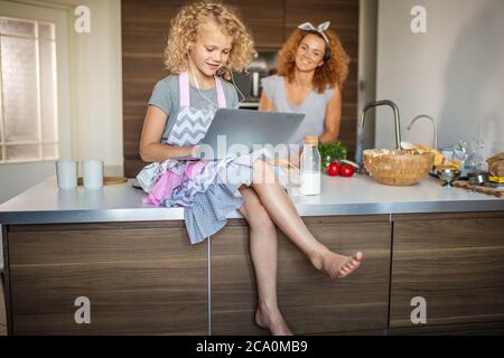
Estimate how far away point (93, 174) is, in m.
1.85
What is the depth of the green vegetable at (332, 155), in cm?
229.9
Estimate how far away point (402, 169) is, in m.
1.93
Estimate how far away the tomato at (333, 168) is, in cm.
222.3
